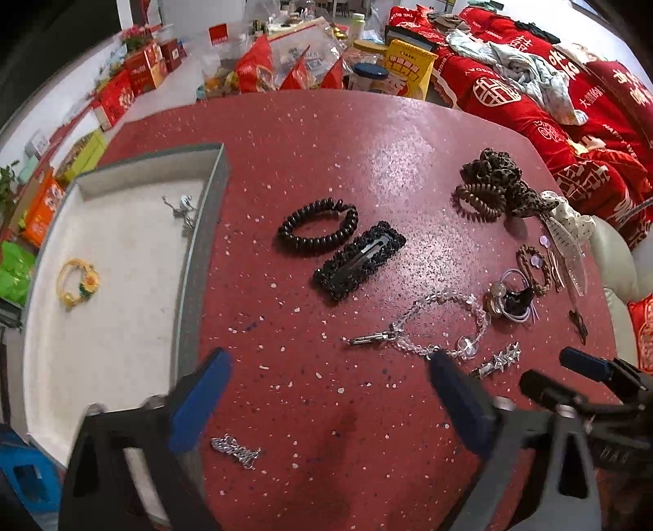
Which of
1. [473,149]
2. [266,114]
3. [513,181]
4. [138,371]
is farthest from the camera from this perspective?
[473,149]

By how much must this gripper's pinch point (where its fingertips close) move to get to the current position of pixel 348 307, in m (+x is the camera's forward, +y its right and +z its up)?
(0.043, 0.014, 0.015)

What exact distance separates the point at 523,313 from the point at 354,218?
17.2cm

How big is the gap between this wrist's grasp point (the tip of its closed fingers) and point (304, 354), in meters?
0.035

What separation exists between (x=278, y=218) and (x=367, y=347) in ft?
0.395

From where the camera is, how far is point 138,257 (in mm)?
166

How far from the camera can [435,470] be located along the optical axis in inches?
5.17

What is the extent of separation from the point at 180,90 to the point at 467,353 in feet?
7.206

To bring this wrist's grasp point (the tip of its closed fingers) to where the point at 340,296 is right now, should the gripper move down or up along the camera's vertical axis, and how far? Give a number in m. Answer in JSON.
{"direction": "up", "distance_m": 0.023}

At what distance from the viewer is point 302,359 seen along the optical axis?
0.516ft

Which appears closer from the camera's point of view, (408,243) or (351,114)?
(408,243)

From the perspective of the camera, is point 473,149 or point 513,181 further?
point 473,149

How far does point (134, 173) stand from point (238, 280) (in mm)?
170

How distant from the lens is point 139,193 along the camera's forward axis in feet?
0.622

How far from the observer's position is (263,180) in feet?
0.691

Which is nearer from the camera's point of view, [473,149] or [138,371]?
[138,371]

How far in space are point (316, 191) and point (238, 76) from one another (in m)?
0.417

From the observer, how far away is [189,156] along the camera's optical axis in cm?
18.1

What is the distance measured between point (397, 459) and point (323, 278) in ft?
0.456

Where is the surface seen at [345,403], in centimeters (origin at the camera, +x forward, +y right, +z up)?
(14.8, 1.1, -8.0)

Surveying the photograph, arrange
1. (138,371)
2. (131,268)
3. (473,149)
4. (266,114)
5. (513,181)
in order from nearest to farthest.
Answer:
(138,371) < (131,268) < (513,181) < (266,114) < (473,149)

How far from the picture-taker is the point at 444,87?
1.132 metres

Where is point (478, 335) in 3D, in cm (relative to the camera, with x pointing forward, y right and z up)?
(17.4, 12.0, -4.5)

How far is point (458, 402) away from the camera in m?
0.078

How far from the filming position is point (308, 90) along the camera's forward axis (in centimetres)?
28.5

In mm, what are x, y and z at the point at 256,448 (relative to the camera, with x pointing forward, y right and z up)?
(130, -47, -109)

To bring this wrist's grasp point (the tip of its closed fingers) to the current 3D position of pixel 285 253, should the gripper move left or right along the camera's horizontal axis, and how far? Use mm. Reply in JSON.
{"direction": "left", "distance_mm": 32}
